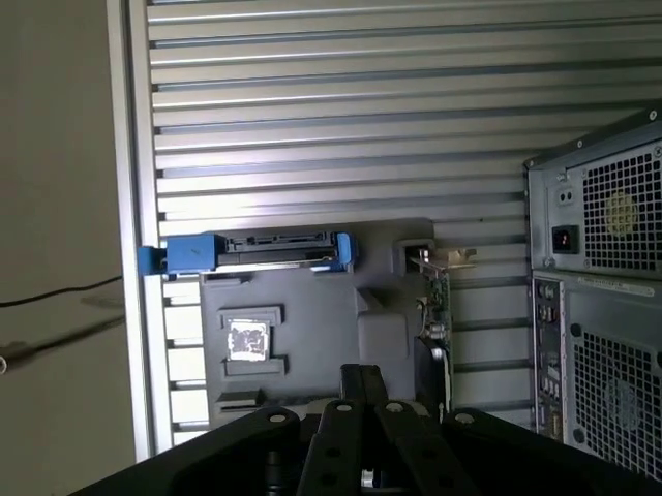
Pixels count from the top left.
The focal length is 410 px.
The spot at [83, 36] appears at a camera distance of 45.9 in.
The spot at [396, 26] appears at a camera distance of 14.8 in.
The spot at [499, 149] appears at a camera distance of 14.9 in.
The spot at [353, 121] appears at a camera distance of 14.9 in.
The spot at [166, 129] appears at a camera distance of 14.9 in.
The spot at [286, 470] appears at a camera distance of 4.1 in.
